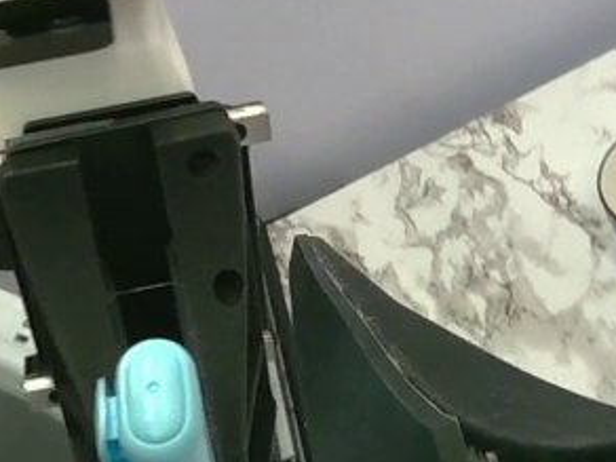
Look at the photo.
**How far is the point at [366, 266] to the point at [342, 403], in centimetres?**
approximately 57.8 centimetres

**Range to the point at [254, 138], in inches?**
approximately 9.0 inches

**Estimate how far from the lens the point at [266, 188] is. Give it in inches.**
approximately 31.3 inches

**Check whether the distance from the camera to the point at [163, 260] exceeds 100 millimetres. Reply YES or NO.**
YES

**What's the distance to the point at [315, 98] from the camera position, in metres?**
approximately 0.737 metres

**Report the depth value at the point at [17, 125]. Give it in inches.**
approximately 8.5 inches

